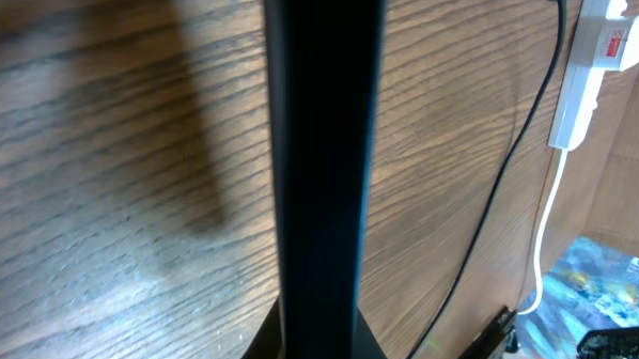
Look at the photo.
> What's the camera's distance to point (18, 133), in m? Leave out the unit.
0.105
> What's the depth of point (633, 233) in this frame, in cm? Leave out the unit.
74.0
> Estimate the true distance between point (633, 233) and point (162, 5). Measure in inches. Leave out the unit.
38.4
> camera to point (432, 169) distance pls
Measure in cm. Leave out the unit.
27.0
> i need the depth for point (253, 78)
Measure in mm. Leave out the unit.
149
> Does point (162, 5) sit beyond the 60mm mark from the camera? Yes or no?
yes
